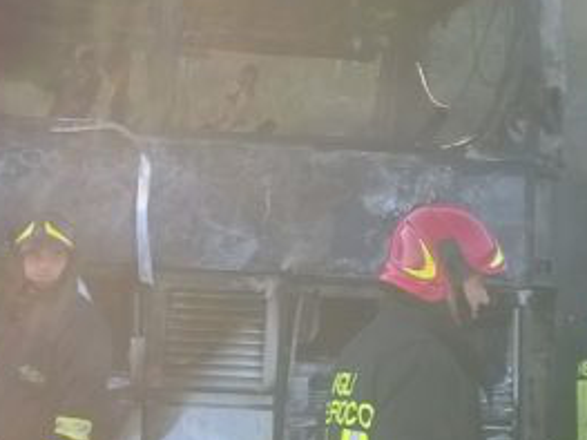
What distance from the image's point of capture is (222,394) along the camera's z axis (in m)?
5.26

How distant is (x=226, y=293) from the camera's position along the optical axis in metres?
5.28

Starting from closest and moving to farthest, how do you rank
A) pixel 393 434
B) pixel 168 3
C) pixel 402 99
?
1. pixel 393 434
2. pixel 168 3
3. pixel 402 99

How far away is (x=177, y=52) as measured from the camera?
5.29 m

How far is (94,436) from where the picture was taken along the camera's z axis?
471 centimetres

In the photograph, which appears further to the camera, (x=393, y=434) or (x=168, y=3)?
(x=168, y=3)

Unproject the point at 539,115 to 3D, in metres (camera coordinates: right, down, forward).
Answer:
(1.15, -0.50, 5.64)

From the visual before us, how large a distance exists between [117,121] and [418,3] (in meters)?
1.86

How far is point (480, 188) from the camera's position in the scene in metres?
5.58

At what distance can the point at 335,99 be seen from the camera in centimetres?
620

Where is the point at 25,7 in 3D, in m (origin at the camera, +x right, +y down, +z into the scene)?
(-1.26, -1.01, 5.29)

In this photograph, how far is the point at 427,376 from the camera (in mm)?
3133

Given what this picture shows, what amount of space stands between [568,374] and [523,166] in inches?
44.4

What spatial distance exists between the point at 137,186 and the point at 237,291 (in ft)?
2.22

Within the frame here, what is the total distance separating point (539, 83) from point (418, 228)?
8.29ft

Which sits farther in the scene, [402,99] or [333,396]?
[402,99]

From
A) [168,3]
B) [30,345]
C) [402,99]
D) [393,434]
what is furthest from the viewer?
[402,99]

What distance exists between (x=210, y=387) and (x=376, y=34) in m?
2.22

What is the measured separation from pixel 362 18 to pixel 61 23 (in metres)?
1.72

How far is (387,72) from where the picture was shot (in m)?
6.36

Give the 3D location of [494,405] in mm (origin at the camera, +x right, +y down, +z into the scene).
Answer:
(949, 887, 5616)

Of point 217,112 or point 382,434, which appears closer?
point 382,434

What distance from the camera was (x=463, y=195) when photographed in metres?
5.55
